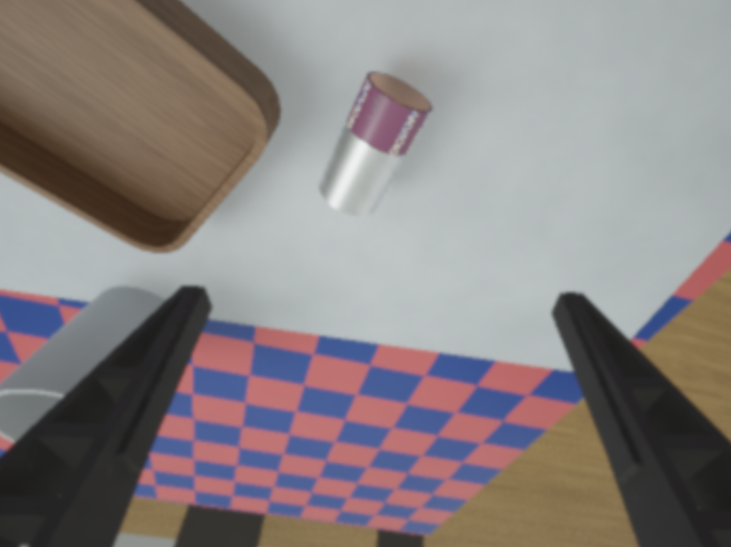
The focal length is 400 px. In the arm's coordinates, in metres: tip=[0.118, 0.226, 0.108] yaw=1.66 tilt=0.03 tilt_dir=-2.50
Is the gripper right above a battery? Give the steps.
Battery: pixel (373, 143)
Going straight down, the gripper lands at: (387, 146)
Gap right in the picture ≈ -0.007 m
Gap up in the picture ≈ 0.002 m
Picture right, in the arm's axes = (cos(yaw), sin(yaw)) = (cos(1.66), sin(1.66)) = (-0.089, 0.996)
Picture up, in the arm's axes = (-sin(yaw), cos(yaw)) = (-0.996, -0.089)
Move = gap right × picture right + gap up × picture up = -0.007 × (-0.089, 0.996) + 0.002 × (-0.996, -0.089) = (-0.001, -0.007) m
Target = tip + move = (0.118, 0.226) + (-0.001, -0.007) = (0.117, 0.219) m
Distance to move = √((-0.001)² + (-0.007)²) = 0.007 m
Lined up (within 0.02 m)? 0.007 < 0.02, so yes
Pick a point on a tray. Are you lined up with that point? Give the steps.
Tray: pixel (38, 40)
Going straight down, the gripper lands at: (387, 146)
Gap right in the picture ≈ -0.160 m
Gap up in the picture ≈ 0.033 m
Picture right, in the arm's axes = (cos(yaw), sin(yaw)) = (cos(1.66), sin(1.66)) = (-0.089, 0.996)
Picture up, in the arm's axes = (-sin(yaw), cos(yaw)) = (-0.996, -0.089)
Move = gap right × picture right + gap up × picture up = -0.160 × (-0.089, 0.996) + 0.033 × (-0.996, -0.089) = (-0.019, -0.162) m
Target = tip + move = (0.118, 0.226) + (-0.019, -0.162) = (0.099, 0.064) m
Distance to move = √((-0.019)² + (-0.162)²) = 0.163 m
Lined up (within 0.02 m)? 0.163 ≥ 0.02, so no
